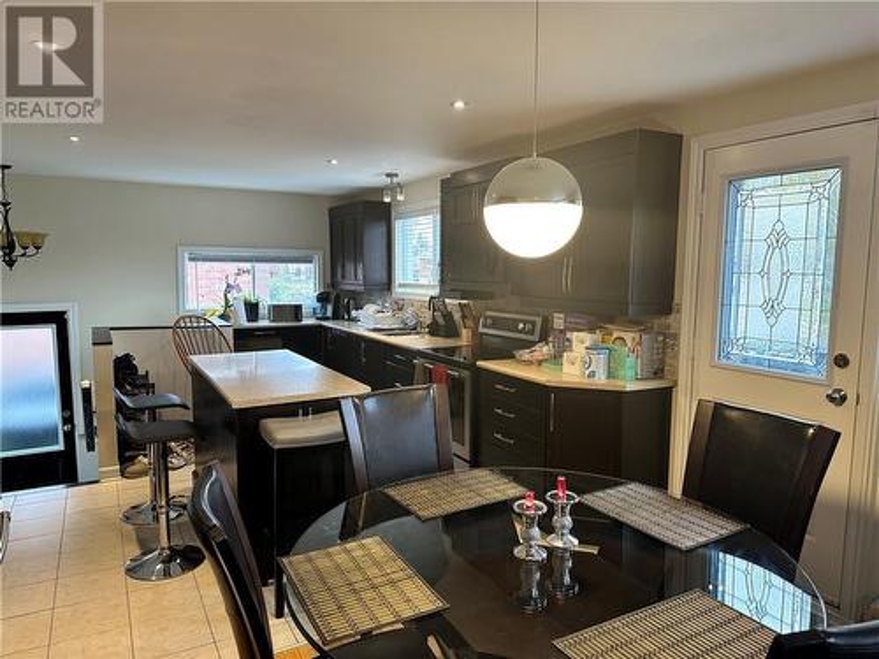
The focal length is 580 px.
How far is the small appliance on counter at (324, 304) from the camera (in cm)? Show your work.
Edges: (324, 289), (323, 319)
True size ≈ 35.6 cm
Size in pixels = √((324 − 323)² + (319 − 289)²) = 30 px
Distance = focal length × true size ÷ size in pixels = 580 × 35.6 ÷ 30 = 688.3 cm
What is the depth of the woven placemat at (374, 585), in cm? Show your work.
Edges: (280, 560), (447, 608)
True size ≈ 37.8 cm
Size in pixels = √((447 − 280)² + (608 − 560)²) = 174 px
Distance = focal length × true size ÷ size in pixels = 580 × 37.8 ÷ 174 = 126.0 cm
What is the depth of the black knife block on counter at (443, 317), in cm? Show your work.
Edges: (443, 298), (443, 337)
True size ≈ 33.2 cm
Size in pixels = 337 − 298 = 39 px
Distance = focal length × true size ÷ size in pixels = 580 × 33.2 ÷ 39 = 493.7 cm
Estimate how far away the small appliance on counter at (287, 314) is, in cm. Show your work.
Edges: (268, 312), (303, 312)
True size ≈ 38.4 cm
Size in pixels = 303 − 268 = 35 px
Distance = focal length × true size ÷ size in pixels = 580 × 38.4 ÷ 35 = 636.3 cm
